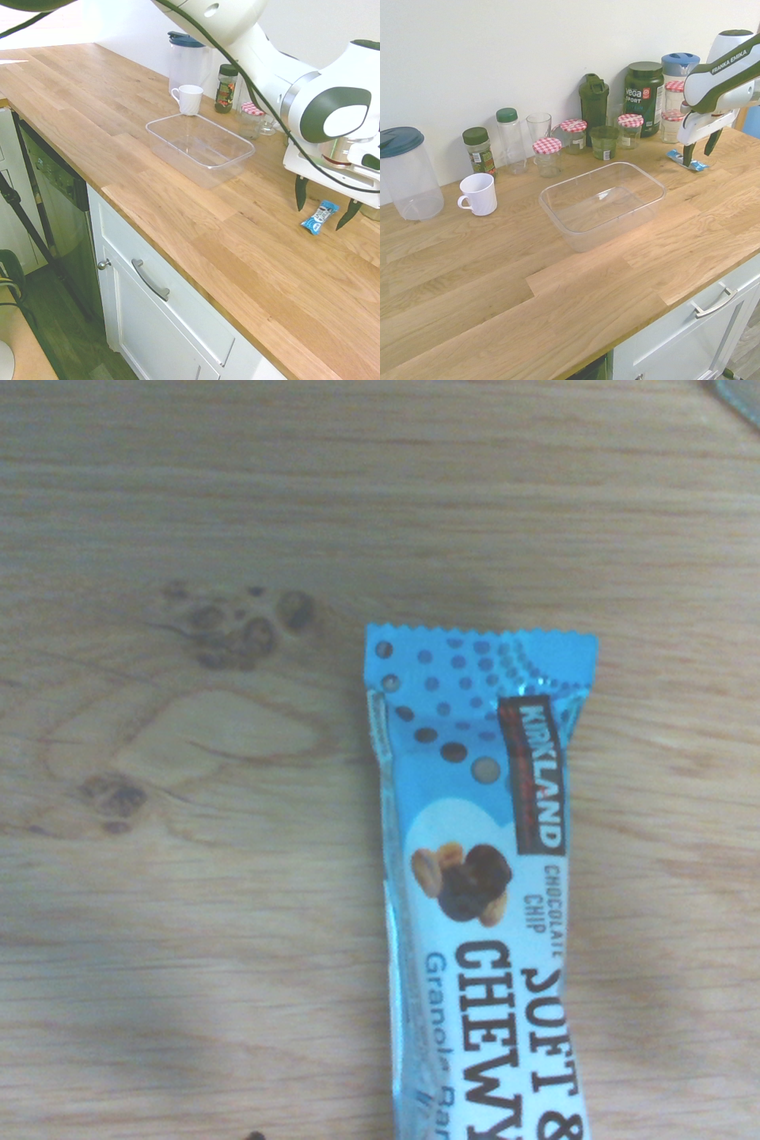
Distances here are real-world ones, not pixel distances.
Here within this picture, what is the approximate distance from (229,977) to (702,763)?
0.318ft

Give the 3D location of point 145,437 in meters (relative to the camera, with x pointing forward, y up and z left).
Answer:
(0.188, 0.063, 0.046)

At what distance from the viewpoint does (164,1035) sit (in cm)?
16.6

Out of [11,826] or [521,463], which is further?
[521,463]

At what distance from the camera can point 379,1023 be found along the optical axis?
6.72 inches

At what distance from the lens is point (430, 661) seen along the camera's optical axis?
6.73 inches

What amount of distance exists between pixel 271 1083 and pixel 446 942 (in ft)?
0.135

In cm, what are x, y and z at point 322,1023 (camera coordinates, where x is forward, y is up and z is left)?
(17.0, -4.6, 1.0)

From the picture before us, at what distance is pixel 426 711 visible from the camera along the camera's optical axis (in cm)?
17.0

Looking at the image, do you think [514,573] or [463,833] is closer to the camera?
[463,833]

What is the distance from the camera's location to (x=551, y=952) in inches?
6.12

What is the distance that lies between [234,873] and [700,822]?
0.088 metres

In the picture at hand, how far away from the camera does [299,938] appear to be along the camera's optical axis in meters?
0.172

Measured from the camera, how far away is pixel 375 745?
0.173m

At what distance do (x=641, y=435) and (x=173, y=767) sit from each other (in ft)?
0.382

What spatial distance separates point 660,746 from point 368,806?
0.057 m

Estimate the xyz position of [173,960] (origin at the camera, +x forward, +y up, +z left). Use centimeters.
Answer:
(16.9, -3.5, 3.6)

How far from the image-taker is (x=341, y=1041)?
16.9 centimetres

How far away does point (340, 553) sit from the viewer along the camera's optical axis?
0.187 m

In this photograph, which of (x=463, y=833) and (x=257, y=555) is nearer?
(x=463, y=833)

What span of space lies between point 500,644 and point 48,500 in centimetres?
9.1
